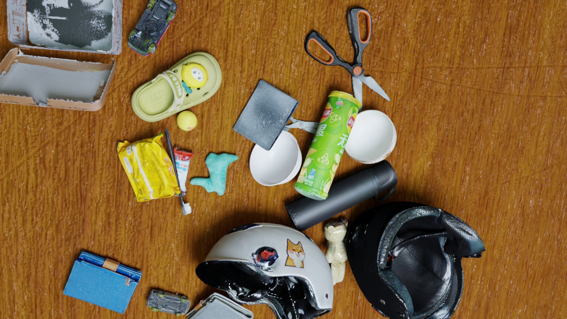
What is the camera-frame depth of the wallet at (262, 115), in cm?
82.9
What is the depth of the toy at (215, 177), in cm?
84.9
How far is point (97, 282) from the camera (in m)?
0.828
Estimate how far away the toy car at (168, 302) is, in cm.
87.9
